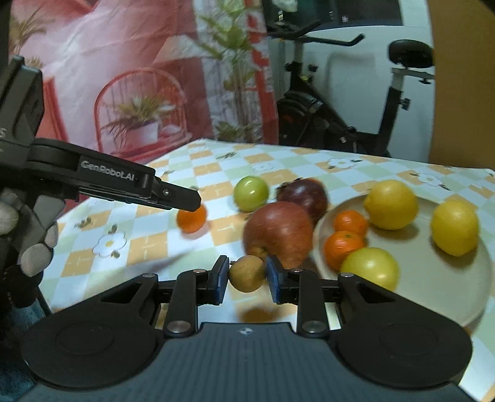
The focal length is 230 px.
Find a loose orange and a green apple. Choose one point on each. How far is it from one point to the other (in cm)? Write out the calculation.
Loose orange: at (192, 220), depth ≈ 26.9 cm
Green apple: at (251, 193), depth ≈ 28.7 cm
Offset in the image plane ≈ 7.7 cm
Depth offset = 28.7 - 26.9 = 1.8 cm
Distance = √(offset in the image plane² + depth offset²) = √(7.7² + 1.8²) = 7.9 cm
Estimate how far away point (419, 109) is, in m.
0.85
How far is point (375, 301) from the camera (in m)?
0.07
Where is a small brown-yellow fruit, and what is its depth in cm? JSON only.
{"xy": [247, 274], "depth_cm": 12.4}
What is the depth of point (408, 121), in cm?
93.6
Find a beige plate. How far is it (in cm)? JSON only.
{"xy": [433, 278], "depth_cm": 15.6}
